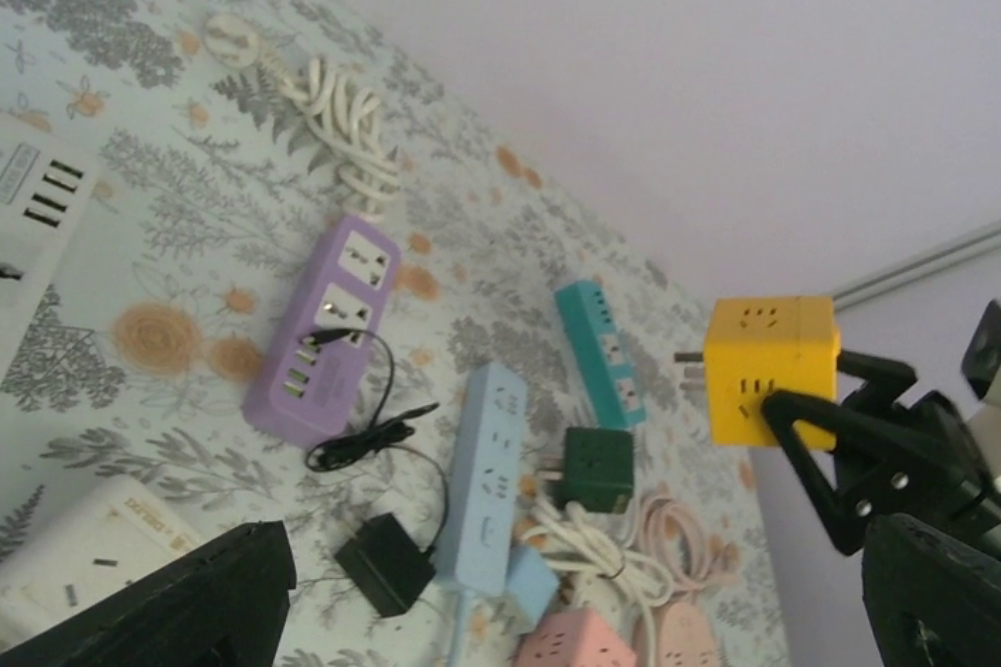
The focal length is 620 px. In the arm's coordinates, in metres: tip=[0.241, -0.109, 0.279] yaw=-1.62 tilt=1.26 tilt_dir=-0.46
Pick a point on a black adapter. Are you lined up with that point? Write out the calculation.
Black adapter: at (381, 560)
Where the gripper would land if lowered vertically: below the image
Error right in the image ~ 0.132 m
Error up in the image ~ 0.071 m
Image right, in the arm's axes = (cos(yaw), sin(yaw)) = (cos(-1.62), sin(-1.62)) = (-0.049, -0.999)
Image up, in the arm's axes = (-sin(yaw), cos(yaw)) = (0.999, -0.049)
Move = error right * image right + error up * image up = 0.132 * (-0.049, -0.999) + 0.071 * (0.999, -0.049) = (0.064, -0.135) m
Goal = tip + move = (0.241, -0.109) + (0.064, -0.135) = (0.305, -0.244) m
Length of the move = sqrt(0.064**2 + (-0.135)**2) = 0.149 m
Lined up (within 0.02 m)? 0.149 >= 0.02, so no
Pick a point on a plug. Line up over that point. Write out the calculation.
Plug: at (595, 473)
Where the gripper would land if lowered vertically: below the image
Error right in the image ~ 0.294 m
Error up in the image ~ 0.166 m
Image right, in the arm's axes = (cos(yaw), sin(yaw)) = (cos(-1.62), sin(-1.62)) = (-0.049, -0.999)
Image up, in the arm's axes = (-sin(yaw), cos(yaw)) = (0.999, -0.049)
Move = error right * image right + error up * image up = 0.294 * (-0.049, -0.999) + 0.166 * (0.999, -0.049) = (0.151, -0.302) m
Goal = tip + move = (0.241, -0.109) + (0.151, -0.302) = (0.392, -0.411) m
Length of the move = sqrt(0.151**2 + (-0.302)**2) = 0.338 m
Already lined up (within 0.02 m)? 0.338 >= 0.02, so no
